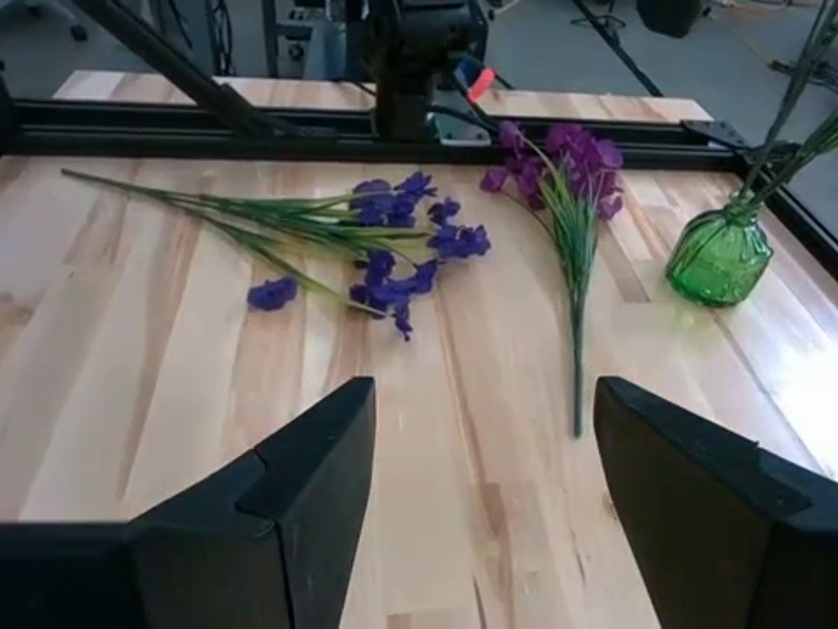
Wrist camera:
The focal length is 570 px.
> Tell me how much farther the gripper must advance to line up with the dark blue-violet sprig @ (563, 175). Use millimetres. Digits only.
421
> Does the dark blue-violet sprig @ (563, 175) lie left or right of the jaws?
right
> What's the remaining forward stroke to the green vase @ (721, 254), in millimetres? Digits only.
319
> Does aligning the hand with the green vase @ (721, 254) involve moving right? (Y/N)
Y
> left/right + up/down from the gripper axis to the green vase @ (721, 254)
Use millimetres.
right: 197, down: 57
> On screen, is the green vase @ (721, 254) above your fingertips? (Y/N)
Y
